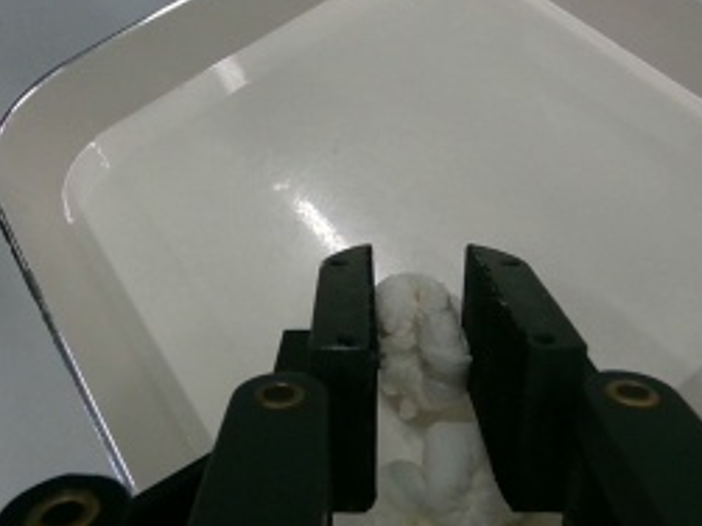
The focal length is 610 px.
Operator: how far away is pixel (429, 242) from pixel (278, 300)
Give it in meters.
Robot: Looks like 0.034 m.
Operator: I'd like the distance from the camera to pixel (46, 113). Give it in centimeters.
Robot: The camera is 14.8 cm from pixel (46, 113).
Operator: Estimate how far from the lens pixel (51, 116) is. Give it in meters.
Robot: Pixel (51, 116) sits about 0.149 m away.
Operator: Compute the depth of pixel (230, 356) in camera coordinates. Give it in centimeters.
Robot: 12.2 cm.
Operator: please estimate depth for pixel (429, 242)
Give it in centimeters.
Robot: Estimated at 12.8 cm.
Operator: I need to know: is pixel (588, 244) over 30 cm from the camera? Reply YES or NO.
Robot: NO.
